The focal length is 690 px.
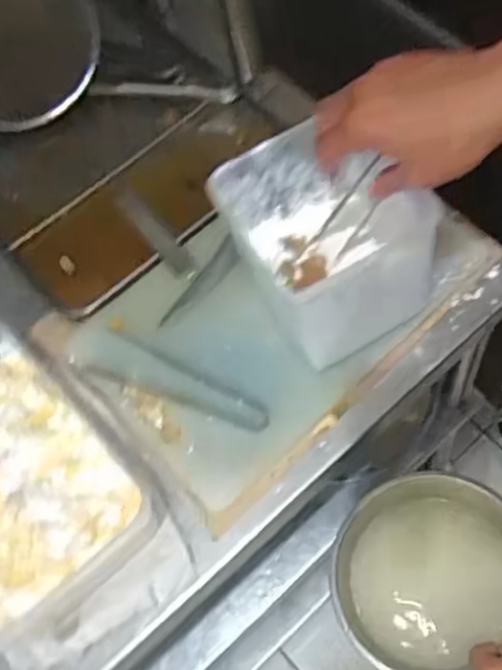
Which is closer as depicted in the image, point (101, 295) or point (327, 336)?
point (327, 336)

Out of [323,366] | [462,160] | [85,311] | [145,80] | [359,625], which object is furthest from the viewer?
[145,80]

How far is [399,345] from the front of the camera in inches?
24.26

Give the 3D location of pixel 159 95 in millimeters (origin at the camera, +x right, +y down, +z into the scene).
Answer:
(-93, -255, 773)

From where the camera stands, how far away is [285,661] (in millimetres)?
1248

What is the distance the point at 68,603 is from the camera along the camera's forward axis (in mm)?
538

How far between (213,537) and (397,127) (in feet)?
1.177

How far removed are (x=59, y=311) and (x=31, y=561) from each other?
0.234m

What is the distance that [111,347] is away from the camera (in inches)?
25.66

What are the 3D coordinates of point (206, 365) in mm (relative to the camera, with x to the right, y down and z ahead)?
(-37, 30, 637)

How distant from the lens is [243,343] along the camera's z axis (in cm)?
63.5

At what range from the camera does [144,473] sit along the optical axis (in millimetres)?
580

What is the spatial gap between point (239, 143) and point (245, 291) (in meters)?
0.188

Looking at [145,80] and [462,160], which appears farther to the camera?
[145,80]

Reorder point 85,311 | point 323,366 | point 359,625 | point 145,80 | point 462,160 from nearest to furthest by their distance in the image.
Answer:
point 462,160 < point 359,625 < point 323,366 < point 85,311 < point 145,80

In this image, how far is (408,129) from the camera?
1.370ft

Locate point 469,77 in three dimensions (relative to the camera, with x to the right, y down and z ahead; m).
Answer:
(0.130, -0.151, 0.398)

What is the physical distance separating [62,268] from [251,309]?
19.6 cm

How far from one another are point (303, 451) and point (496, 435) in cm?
91.8

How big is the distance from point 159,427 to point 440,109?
0.362 m

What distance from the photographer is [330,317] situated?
61.9 cm

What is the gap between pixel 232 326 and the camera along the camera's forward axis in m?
0.644

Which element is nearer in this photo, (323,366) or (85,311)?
(323,366)
